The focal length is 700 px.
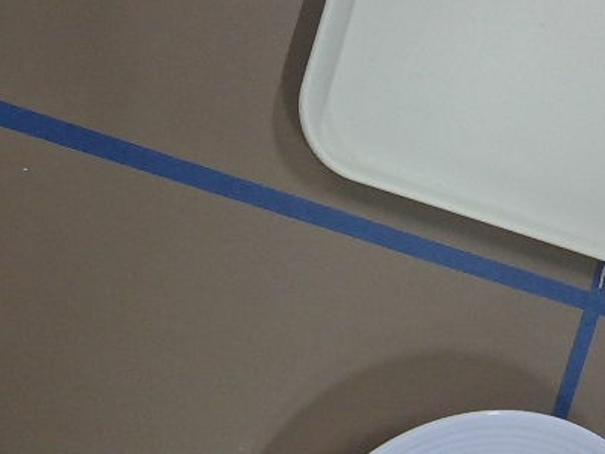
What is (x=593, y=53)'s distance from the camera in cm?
36.3

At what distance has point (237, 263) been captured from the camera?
1.044 ft

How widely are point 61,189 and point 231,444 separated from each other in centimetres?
13.9

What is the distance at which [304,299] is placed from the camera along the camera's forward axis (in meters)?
0.328

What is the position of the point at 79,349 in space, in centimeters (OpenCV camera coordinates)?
(-9.7, 5.3, 29.9)

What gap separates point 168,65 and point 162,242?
7.7 centimetres

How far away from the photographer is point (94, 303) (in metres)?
0.301

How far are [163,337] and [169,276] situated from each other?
0.027 meters

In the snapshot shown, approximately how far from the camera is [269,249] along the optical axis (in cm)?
32.2

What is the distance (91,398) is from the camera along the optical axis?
30.1 centimetres

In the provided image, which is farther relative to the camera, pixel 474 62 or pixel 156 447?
pixel 474 62

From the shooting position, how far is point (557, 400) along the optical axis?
1.213 feet

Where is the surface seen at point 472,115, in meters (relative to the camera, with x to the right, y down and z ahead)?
(0.081, -0.053, 0.345)

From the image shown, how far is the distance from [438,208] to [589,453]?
0.448ft

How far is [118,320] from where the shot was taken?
0.304m

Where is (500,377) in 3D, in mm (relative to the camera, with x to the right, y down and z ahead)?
(100, 77, 360)

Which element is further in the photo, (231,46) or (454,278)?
(454,278)

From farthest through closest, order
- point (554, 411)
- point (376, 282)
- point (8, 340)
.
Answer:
point (554, 411)
point (376, 282)
point (8, 340)

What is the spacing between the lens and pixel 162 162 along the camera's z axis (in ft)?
1.007

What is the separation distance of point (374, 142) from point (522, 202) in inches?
3.27

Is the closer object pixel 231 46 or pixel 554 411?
pixel 231 46

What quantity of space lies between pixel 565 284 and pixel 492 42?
0.417 feet

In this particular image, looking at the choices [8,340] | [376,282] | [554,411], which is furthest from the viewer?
[554,411]
